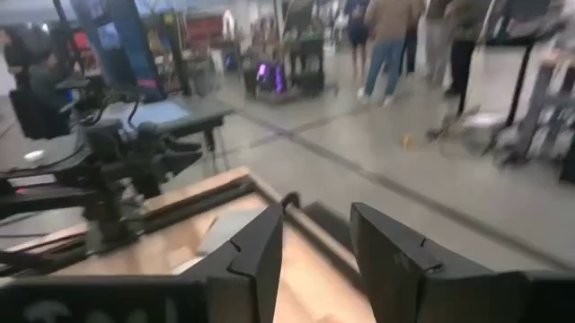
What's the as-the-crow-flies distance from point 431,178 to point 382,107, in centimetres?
189.8 centimetres
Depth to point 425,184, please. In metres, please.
2.251 metres
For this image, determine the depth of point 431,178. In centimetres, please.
230.3 centimetres
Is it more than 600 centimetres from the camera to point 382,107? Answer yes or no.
no
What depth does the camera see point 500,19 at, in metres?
2.298 metres
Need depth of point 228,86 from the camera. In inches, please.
213.4 inches
